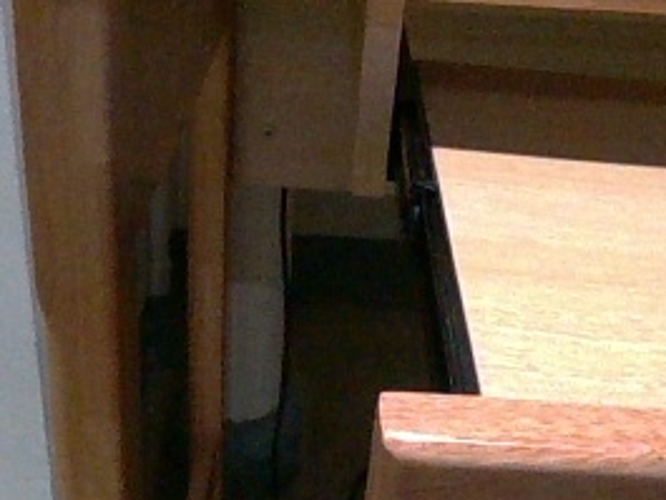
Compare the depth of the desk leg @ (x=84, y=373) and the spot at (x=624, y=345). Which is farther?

the desk leg @ (x=84, y=373)

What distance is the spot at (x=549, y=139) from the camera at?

39.1 cm

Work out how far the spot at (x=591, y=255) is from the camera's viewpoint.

30.6 cm

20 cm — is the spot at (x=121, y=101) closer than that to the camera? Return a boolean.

false

